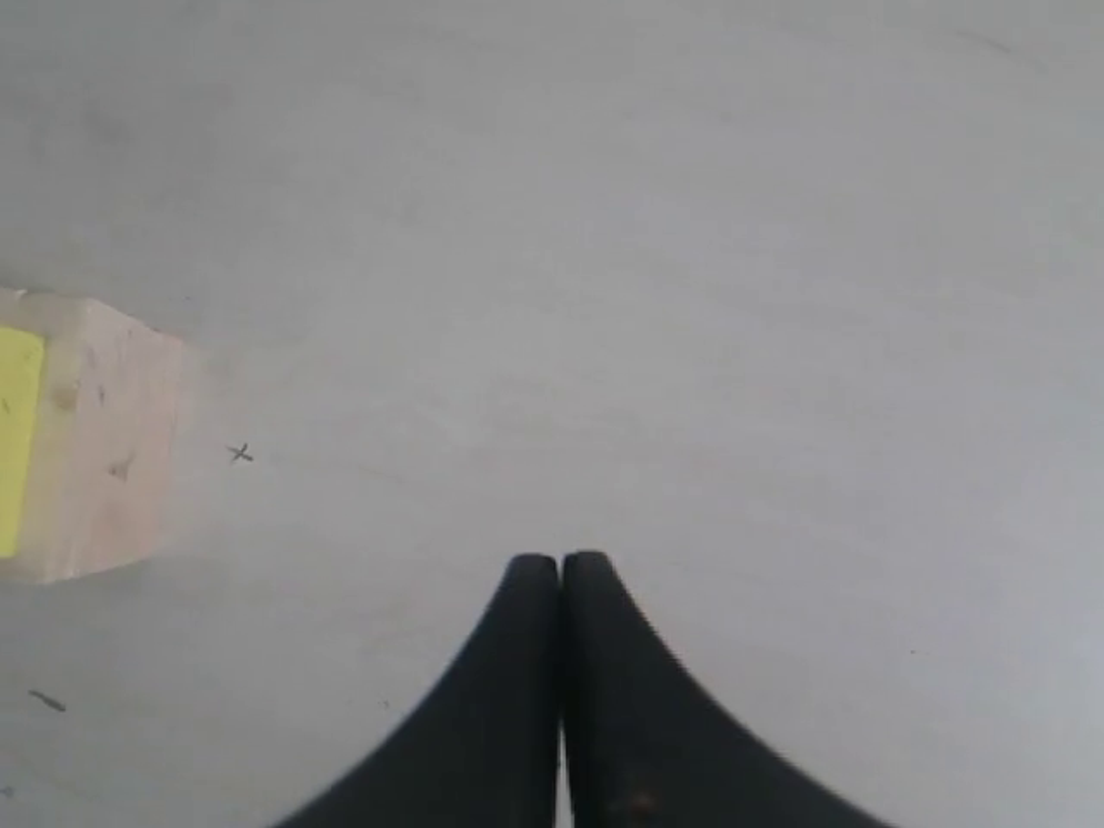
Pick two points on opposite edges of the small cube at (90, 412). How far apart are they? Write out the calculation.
Physical size ~ 8.1 cm
Edges: (90, 301), (90, 571)
Size in pixels = 571 - 301 = 270 px
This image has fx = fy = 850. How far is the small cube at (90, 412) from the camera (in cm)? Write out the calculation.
Depth = focal length * physical size / size in pixels = 850 * 8.1 / 270 = 25.5 cm
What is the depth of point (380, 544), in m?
0.315
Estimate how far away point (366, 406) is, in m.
0.320
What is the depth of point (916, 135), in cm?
35.5
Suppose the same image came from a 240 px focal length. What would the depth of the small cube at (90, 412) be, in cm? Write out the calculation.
Depth = focal length * physical size / size in pixels = 240 * 8.1 / 270 = 7.2 cm
